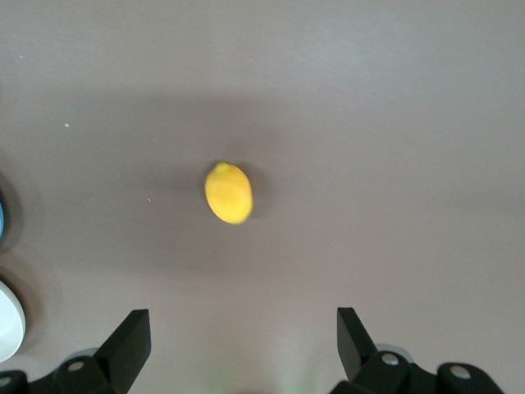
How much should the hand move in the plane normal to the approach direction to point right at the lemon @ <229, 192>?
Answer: 3.5 cm left and 3.6 cm up.
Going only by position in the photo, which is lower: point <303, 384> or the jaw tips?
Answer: Point <303, 384>.
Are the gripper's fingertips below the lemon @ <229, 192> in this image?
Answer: Yes.
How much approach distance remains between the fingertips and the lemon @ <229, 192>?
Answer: Around 28.0 cm.
